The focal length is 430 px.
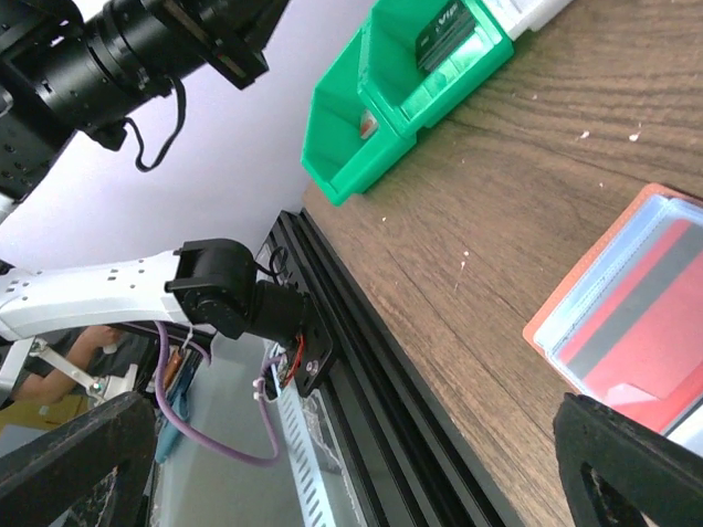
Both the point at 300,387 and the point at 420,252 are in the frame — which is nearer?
the point at 420,252

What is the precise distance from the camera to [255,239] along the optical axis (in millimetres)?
782

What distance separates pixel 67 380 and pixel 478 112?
4.409 feet

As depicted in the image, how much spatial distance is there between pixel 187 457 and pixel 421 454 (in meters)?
0.535

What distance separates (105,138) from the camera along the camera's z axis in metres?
0.317

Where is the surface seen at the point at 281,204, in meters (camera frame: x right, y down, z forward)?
(-0.125, -0.104, 0.767)

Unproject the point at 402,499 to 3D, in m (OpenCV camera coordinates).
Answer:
(0.034, 0.157, 0.284)

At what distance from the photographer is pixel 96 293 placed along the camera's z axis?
1.358 feet

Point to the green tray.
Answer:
(362, 143)

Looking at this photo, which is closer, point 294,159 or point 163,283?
point 163,283

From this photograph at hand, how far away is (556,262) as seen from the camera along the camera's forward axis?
10.09 inches

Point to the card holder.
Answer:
(643, 314)

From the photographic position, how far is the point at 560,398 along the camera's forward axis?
0.223m

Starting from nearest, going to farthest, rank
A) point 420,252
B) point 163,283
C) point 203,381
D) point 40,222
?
point 420,252, point 163,283, point 40,222, point 203,381

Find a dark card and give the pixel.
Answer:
(444, 32)

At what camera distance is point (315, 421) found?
404 mm

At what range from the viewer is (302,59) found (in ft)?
2.217

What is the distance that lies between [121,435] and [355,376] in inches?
12.46

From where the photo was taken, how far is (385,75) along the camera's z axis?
422mm

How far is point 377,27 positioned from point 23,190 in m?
0.370
